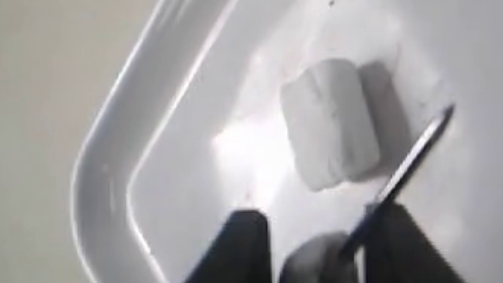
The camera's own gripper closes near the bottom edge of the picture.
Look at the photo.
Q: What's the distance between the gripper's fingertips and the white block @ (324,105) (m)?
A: approximately 0.055 m
